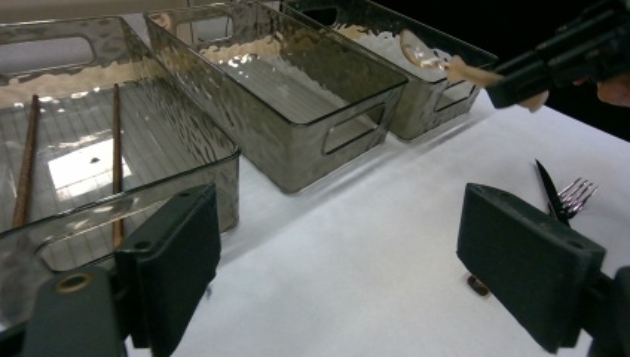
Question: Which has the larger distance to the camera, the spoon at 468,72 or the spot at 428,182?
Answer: The spot at 428,182 is the farther one.

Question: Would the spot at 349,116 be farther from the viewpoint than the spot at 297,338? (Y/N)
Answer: Y

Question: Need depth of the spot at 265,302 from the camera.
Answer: It's roughly 8.4 inches from the lens.

